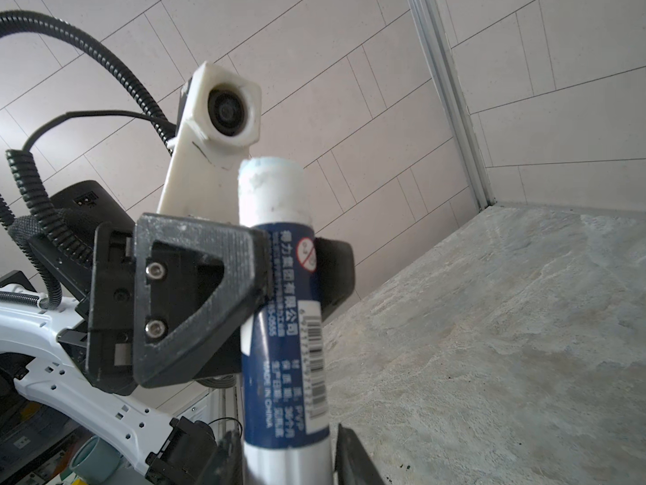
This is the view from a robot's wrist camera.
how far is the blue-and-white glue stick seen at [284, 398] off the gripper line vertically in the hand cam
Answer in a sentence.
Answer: Aligning the fingers with the blue-and-white glue stick, as seen in the wrist camera, takes a vertical move of 1.0 in up.
